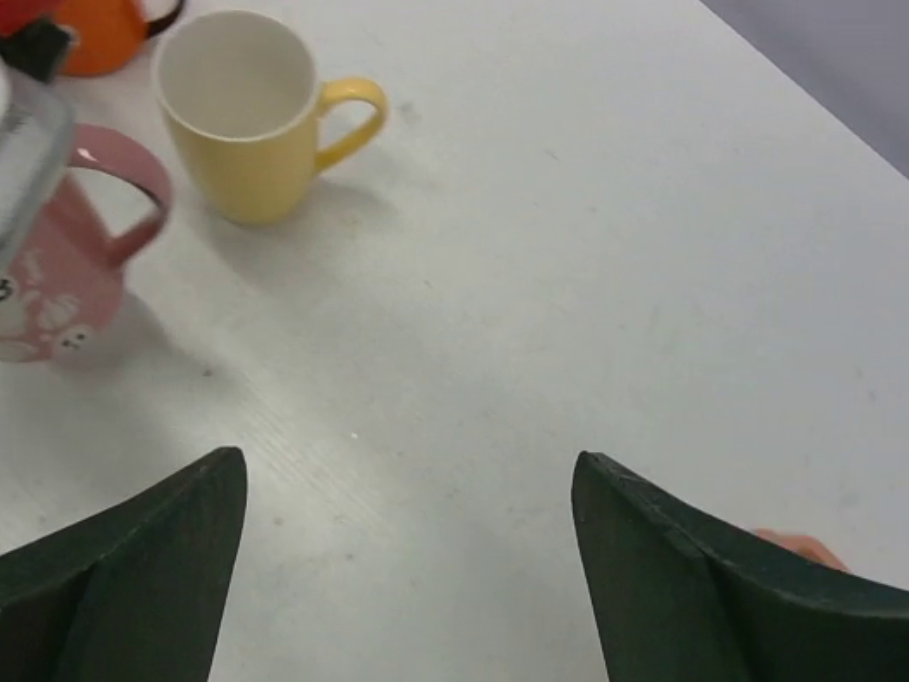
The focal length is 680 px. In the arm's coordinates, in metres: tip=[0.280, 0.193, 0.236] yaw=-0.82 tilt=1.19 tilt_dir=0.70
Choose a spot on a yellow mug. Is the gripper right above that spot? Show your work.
Yellow mug: at (244, 99)
Going straight down, the gripper lands at: (354, 547)
Error right in the image ≈ -0.075 m
Error up in the image ≈ 0.244 m
Image right, in the arm's axes = (cos(yaw), sin(yaw)) = (cos(-0.82), sin(-0.82)) = (0.682, -0.731)
Image up, in the arm's axes = (-sin(yaw), cos(yaw)) = (0.731, 0.682)
Move = error right × image right + error up × image up = -0.075 × (0.682, -0.731) + 0.244 × (0.731, 0.682) = (0.127, 0.221) m
Goal = tip + move = (0.280, 0.193) + (0.127, 0.221) = (0.407, 0.414) m
Length of the move = √(0.127² + 0.221²) = 0.255 m
Lined up (within 0.02 m)? 0.255 ≥ 0.02, so no
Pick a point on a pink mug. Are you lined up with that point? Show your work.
Pink mug: at (37, 309)
Going straight down, the gripper lands at: (354, 547)
Error right in the image ≈ -0.141 m
Error up in the image ≈ 0.086 m
Image right, in the arm's axes = (cos(yaw), sin(yaw)) = (cos(-0.82), sin(-0.82)) = (0.682, -0.731)
Image up, in the arm's axes = (-sin(yaw), cos(yaw)) = (0.731, 0.682)
Move = error right × image right + error up × image up = -0.141 × (0.682, -0.731) + 0.086 × (0.731, 0.682) = (-0.033, 0.162) m
Goal = tip + move = (0.280, 0.193) + (-0.033, 0.162) = (0.247, 0.355) m
Length of the move = √((-0.033)² + 0.162²) = 0.165 m
Lined up (within 0.02 m)? 0.165 ≥ 0.02, so no
